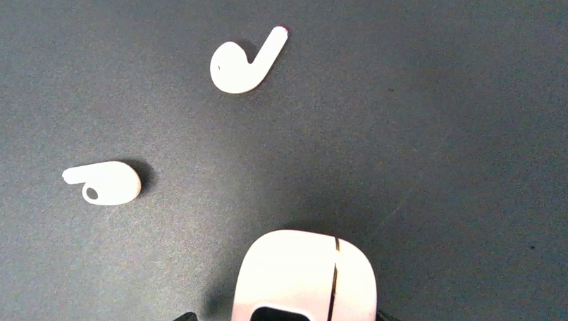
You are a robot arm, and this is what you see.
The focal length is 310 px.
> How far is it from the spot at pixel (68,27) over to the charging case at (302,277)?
Looks like 13.1 centimetres.
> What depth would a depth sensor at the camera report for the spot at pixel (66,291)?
Its depth is about 11.8 centimetres.
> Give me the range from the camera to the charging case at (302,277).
I'd estimate 9.2 centimetres.
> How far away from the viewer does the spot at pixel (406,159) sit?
Somewhere near 11.0 centimetres.
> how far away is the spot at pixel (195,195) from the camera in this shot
11.5 centimetres.
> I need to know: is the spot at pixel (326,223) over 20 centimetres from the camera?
No
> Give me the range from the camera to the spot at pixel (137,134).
Close to 11.7 centimetres.
